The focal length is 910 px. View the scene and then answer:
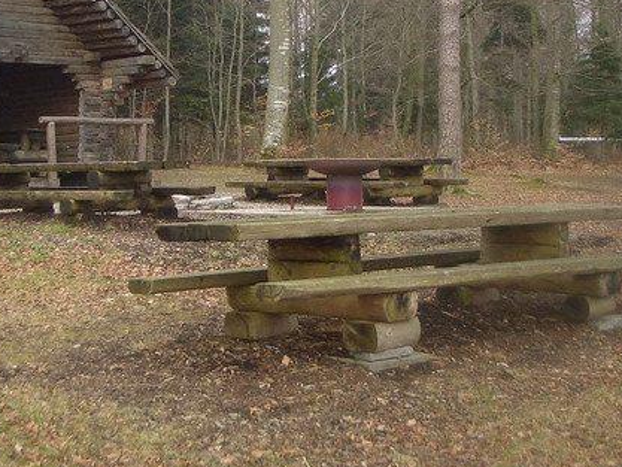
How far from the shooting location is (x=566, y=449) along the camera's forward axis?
4603 mm

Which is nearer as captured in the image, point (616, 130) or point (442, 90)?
point (442, 90)

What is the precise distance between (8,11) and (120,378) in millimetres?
12768

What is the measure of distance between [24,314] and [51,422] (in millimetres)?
2626

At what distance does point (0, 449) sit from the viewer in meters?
4.32

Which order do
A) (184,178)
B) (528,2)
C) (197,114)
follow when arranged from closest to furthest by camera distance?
(184,178) → (528,2) → (197,114)

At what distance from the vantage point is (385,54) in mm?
34757

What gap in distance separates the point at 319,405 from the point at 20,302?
3.49 m

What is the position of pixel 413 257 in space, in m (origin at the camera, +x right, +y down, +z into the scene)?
(0.79, 0.18, 7.15)

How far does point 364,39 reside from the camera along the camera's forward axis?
33.4 m

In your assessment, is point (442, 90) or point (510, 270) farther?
point (442, 90)

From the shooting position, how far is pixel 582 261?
268 inches

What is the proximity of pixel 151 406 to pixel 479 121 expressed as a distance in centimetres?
2426

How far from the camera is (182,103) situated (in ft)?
107

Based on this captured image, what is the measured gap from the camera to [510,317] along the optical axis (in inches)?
288

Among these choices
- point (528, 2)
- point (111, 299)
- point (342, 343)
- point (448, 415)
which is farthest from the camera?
point (528, 2)

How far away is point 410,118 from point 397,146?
11.0 feet

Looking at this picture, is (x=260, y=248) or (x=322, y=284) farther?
(x=260, y=248)

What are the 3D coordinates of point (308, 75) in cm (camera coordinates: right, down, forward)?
(-11, -617, 3536)

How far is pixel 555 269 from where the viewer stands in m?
6.54

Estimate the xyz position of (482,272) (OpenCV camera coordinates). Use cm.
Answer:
(111, 25, 606)

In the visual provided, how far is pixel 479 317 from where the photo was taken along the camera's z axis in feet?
23.7

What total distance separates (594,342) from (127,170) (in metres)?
6.06
